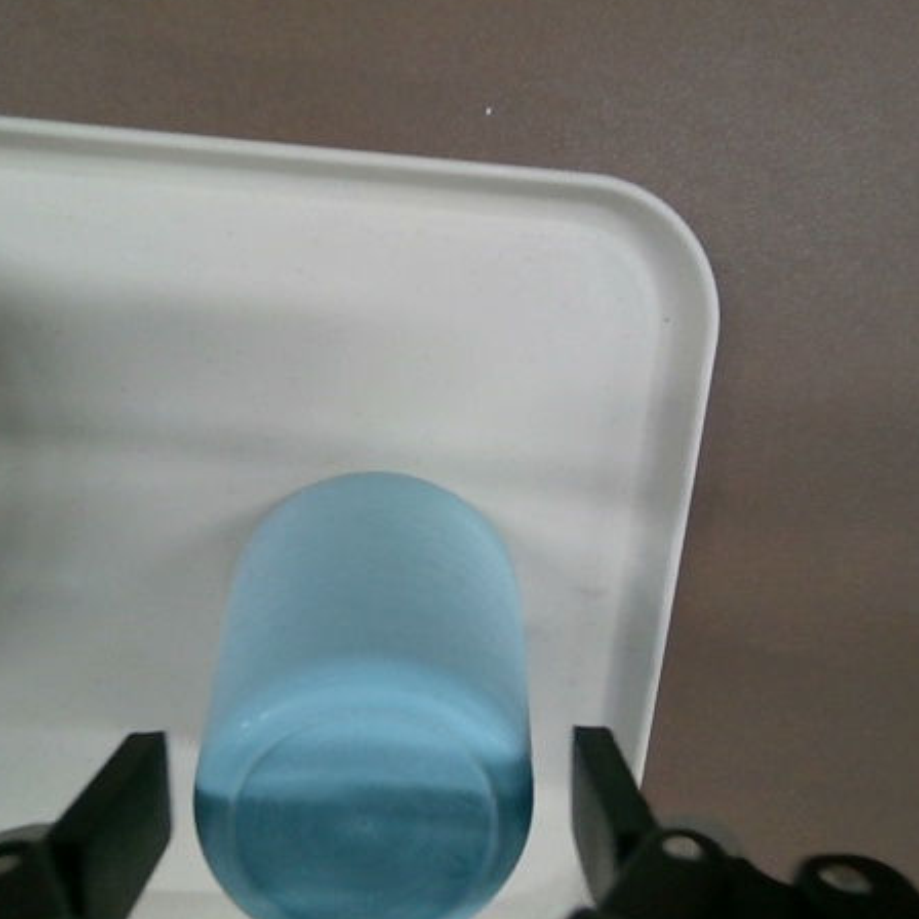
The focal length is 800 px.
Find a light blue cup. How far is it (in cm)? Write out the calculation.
Location: (364, 792)
Edge pixels: (212, 705), (526, 705)
Apparent size = 526 − 212 = 314 px
Actual size ≈ 5.3 cm
Depth = focal length × actual size / apparent size = 800 × 5.3 / 314 = 13.5 cm
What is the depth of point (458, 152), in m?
0.182
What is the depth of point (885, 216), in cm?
19.1
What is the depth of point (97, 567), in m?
0.199
